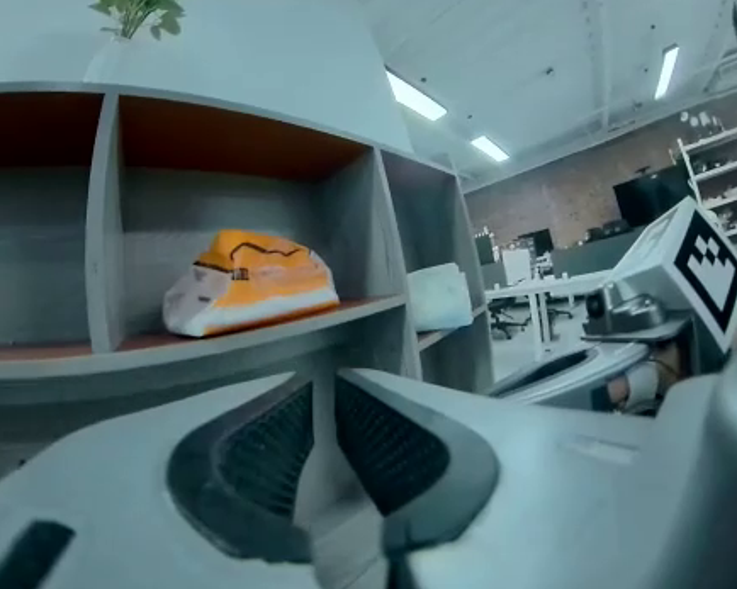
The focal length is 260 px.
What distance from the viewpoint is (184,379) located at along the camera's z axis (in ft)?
0.77

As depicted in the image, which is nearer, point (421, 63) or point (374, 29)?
point (374, 29)

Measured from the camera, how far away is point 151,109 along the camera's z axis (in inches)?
5.17

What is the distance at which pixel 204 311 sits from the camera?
155 mm

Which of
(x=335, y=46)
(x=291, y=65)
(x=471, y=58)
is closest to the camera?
(x=291, y=65)

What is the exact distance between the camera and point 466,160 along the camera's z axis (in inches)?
155.01

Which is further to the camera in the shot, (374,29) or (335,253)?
(374,29)

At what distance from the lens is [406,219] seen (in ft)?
1.81

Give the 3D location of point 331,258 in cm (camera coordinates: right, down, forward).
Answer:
(-5.8, -5.7, 40.6)

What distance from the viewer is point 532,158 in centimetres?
390.9

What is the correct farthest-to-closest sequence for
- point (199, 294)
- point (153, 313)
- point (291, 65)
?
point (291, 65) → point (153, 313) → point (199, 294)

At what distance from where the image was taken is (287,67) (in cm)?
36.0

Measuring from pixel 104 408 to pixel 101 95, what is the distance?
29.5 centimetres

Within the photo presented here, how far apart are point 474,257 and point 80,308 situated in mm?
608

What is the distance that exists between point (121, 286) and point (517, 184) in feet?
17.63

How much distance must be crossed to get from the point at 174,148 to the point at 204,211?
0.09m

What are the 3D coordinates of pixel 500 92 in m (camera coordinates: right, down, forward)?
(1.603, -2.159, 2.283)

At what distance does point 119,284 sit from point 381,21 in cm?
223.9

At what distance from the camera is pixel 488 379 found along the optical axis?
523mm

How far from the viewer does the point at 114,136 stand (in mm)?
114

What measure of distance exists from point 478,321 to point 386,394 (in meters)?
0.48

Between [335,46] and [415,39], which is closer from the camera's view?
[335,46]

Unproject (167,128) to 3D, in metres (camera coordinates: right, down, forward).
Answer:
(-0.186, -0.155, 0.161)
